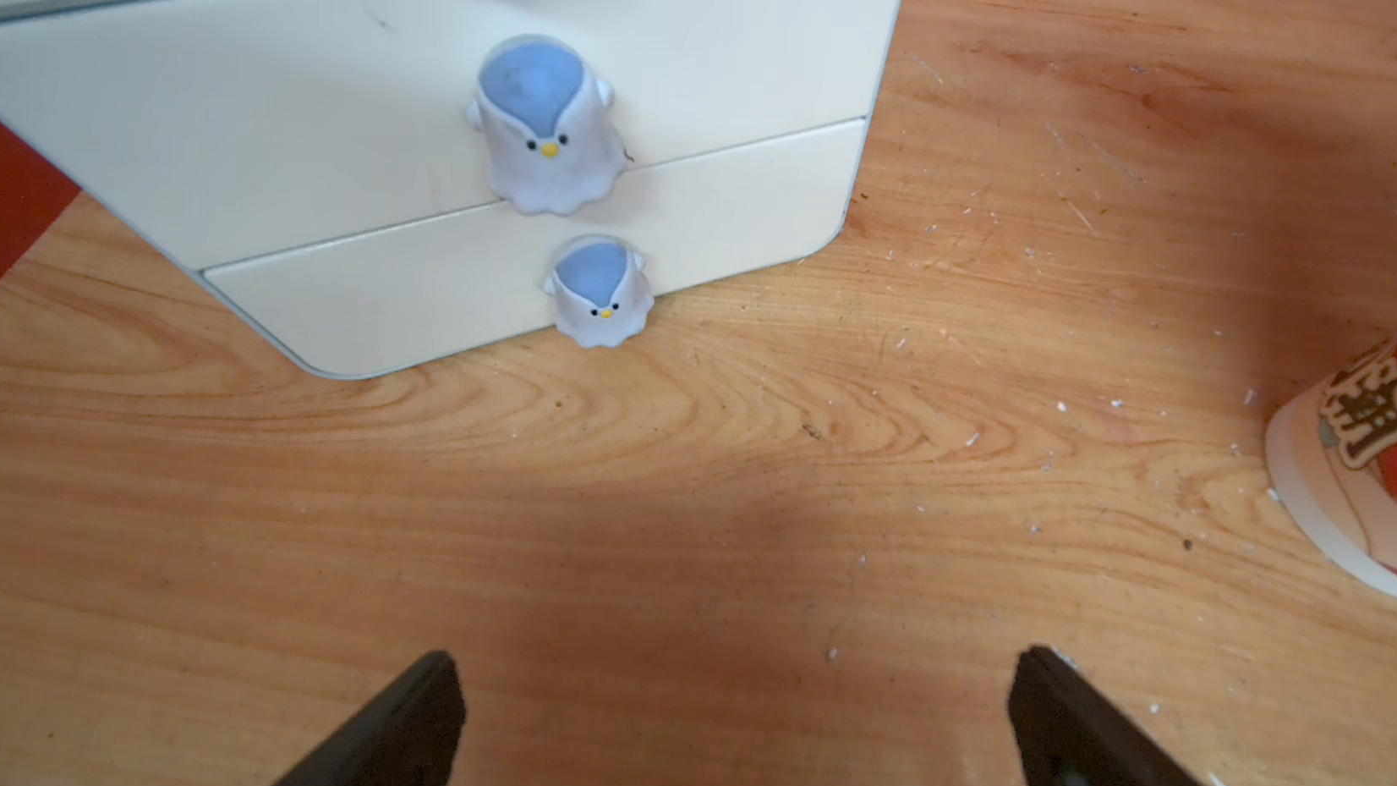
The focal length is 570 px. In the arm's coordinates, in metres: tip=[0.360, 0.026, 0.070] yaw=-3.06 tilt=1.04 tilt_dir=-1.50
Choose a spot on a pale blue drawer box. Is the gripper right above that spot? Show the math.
Pale blue drawer box: pixel (437, 128)
Going straight down, the gripper lands at: (727, 699)
Error right in the picture ≈ -0.062 m
Error up in the picture ≈ 0.093 m
Picture right, in the arm's axes = (cos(yaw), sin(yaw)) = (cos(-3.06), sin(-3.06)) = (-0.997, -0.082)
Picture up, in the arm's axes = (-sin(yaw), cos(yaw)) = (0.082, -0.997)
Move = error right × picture right + error up × picture up = -0.062 × (-0.997, -0.082) + 0.093 × (0.082, -0.997) = (0.069, -0.088) m
New position = tip + move = (0.360, 0.026) + (0.069, -0.088) = (0.429, -0.062) m
Distance to move = √(0.069² + (-0.088)²) = 0.112 m
Lined up (within 0.02 m)? 0.112 ≥ 0.02, so no
